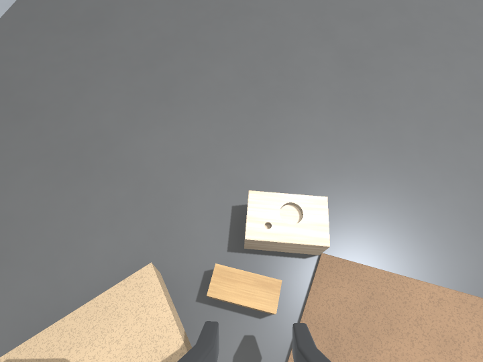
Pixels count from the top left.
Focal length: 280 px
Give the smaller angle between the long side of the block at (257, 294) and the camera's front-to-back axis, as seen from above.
approximately 77°
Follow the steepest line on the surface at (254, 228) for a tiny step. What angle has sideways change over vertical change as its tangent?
approximately 90°
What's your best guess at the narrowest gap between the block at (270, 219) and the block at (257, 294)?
approximately 2 centimeters
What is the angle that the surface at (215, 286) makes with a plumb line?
approximately 90°
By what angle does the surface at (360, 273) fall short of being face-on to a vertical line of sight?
approximately 26°
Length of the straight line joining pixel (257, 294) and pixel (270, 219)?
approximately 5 centimeters
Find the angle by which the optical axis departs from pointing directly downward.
approximately 26°
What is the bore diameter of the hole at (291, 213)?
approximately 2 centimeters
